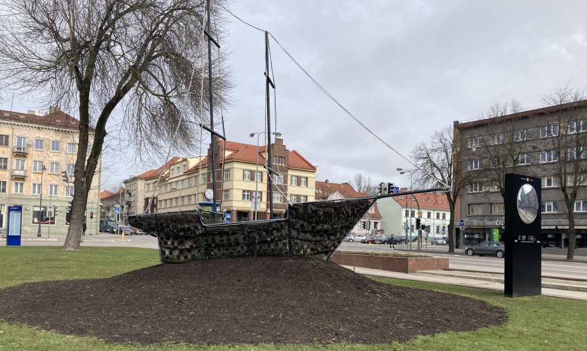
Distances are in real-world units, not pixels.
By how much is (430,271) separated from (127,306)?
14693mm

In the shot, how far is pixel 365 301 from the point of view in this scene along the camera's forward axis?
8.29 m

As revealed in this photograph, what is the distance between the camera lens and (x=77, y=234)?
76.2 ft

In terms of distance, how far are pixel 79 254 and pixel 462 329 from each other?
18474 mm

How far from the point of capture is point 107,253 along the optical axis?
23859mm

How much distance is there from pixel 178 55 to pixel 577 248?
47460 millimetres

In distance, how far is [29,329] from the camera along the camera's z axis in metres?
6.65

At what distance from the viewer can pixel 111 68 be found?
850 inches

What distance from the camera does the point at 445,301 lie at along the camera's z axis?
9.65m

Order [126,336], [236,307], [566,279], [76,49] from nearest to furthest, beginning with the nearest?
[126,336]
[236,307]
[566,279]
[76,49]

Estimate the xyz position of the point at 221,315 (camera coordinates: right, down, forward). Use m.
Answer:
(-1.07, 2.09, 7.24)

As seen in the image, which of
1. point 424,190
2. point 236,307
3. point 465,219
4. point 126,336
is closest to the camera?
point 126,336

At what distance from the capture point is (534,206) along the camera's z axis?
1219 centimetres

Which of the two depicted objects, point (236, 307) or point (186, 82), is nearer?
point (236, 307)

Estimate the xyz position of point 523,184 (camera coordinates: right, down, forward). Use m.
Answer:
(5.72, 0.21, 12.00)

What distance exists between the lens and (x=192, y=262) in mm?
10295

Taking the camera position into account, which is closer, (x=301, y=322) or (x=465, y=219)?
(x=301, y=322)

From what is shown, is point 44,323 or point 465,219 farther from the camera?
point 465,219

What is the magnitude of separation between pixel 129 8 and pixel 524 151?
1384 inches

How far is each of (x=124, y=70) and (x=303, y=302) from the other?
1700cm

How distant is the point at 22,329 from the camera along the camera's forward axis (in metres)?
6.62

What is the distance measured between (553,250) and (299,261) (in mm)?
50018

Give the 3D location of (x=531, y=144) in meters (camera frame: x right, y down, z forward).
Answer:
(25.51, -3.37, 51.79)
